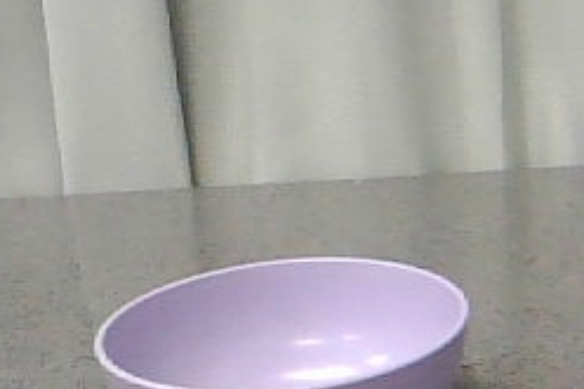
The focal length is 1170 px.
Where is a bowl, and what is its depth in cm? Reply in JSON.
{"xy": [215, 345], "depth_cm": 47.0}
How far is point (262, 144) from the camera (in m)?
0.877
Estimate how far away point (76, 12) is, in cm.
83.0
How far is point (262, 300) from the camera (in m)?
0.480
